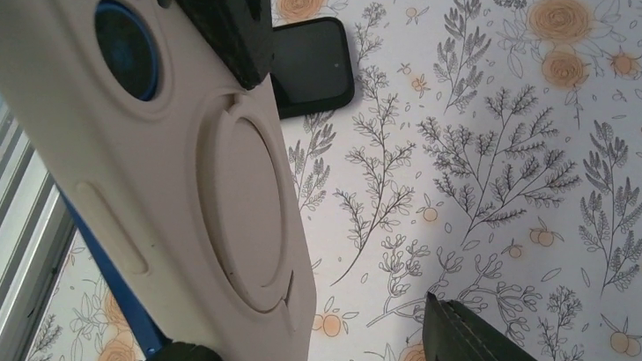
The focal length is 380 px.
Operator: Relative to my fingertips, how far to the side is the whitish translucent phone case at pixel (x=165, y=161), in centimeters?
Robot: From here, 3.0 cm to the left.
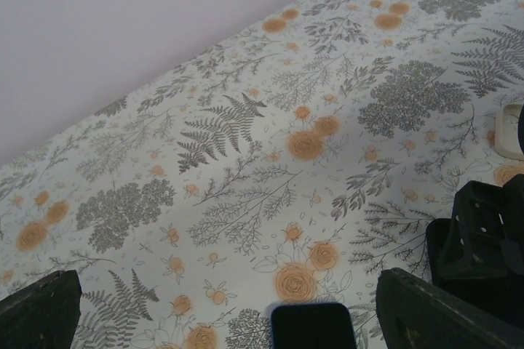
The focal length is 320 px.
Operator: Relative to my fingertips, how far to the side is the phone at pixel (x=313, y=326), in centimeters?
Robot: From here, 7.9 cm to the right.
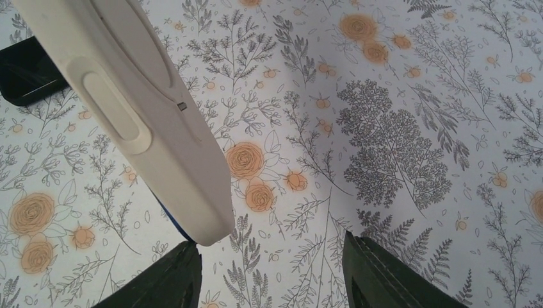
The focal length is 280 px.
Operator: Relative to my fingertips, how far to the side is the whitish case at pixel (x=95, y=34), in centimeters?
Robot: From here, 4.7 cm to the left.
